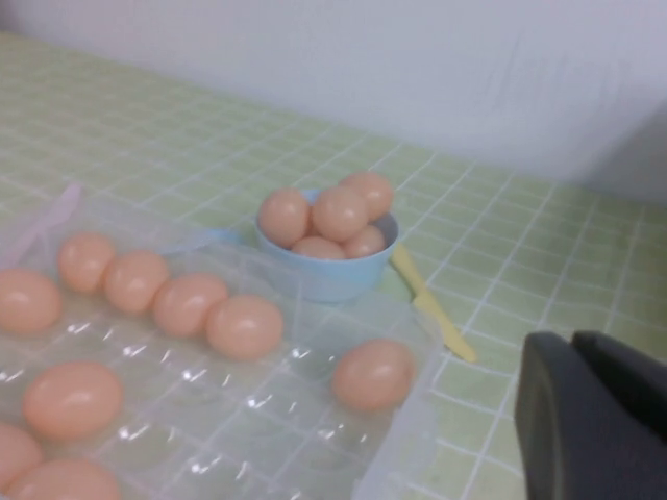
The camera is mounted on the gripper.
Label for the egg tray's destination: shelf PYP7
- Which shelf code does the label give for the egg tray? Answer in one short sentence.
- The label gives shelf PYP7.
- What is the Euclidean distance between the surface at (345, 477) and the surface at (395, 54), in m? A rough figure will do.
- About 0.57 m.
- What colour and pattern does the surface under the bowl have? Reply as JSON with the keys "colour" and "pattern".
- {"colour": "green", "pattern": "grid of pale lines"}
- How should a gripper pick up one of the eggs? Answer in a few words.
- Gently, with a light, even grip.
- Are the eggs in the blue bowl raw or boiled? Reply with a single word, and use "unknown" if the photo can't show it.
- Unknown
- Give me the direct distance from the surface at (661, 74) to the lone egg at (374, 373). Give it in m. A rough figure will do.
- ~0.47 m
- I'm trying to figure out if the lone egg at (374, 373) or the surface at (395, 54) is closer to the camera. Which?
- The lone egg at (374, 373) sits closer.
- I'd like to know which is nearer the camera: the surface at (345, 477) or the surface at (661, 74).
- It's the surface at (345, 477).
